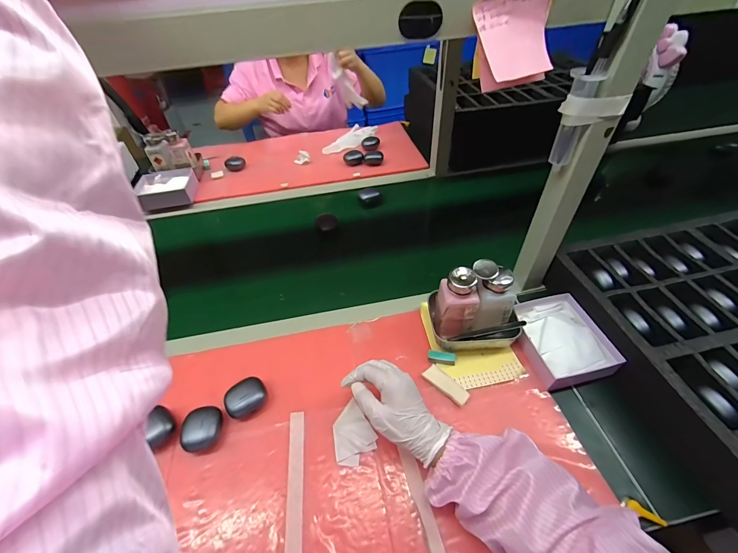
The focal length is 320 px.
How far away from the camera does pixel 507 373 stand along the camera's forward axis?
0.488 m

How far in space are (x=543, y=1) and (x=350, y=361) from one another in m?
0.500

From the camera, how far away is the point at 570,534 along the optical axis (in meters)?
0.309

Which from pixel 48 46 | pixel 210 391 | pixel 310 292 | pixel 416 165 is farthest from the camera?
pixel 416 165

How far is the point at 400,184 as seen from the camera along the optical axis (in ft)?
2.747

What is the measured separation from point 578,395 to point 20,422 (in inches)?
22.59

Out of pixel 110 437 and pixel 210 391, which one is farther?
pixel 210 391

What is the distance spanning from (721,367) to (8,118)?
2.301 feet

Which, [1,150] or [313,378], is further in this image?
[313,378]

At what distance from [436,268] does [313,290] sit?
0.844 ft

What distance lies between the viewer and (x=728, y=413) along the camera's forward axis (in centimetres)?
38.6

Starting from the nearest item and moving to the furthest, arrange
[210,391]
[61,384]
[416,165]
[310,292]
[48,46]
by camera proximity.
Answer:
[61,384] → [48,46] → [210,391] → [310,292] → [416,165]

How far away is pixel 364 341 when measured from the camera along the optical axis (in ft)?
1.784

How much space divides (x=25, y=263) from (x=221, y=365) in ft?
1.481

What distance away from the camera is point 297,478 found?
0.410 metres

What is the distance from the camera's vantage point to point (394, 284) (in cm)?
63.8

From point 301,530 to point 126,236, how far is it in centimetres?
38.0

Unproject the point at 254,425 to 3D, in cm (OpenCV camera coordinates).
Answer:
(-16.2, 21.1, 45.6)

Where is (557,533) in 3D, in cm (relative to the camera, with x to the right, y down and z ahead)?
(17.9, 24.5, 30.8)

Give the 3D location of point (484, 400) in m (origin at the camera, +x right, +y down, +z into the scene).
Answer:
(0.166, 0.178, 0.465)

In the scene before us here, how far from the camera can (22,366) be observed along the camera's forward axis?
11.0 cm

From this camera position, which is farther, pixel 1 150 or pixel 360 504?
pixel 360 504

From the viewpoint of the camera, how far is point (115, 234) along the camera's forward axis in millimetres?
162
